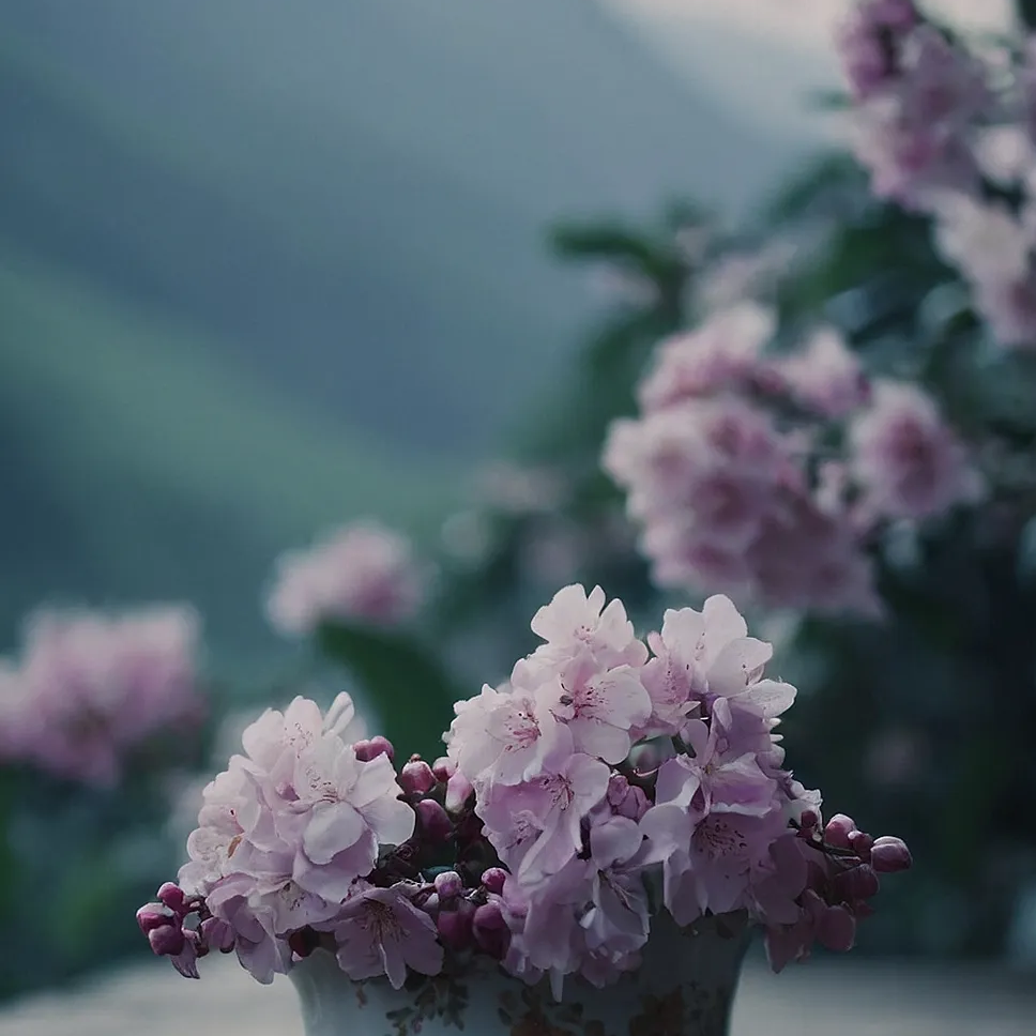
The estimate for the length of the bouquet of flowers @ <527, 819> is 7 inches.
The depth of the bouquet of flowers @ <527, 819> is 26 inches.
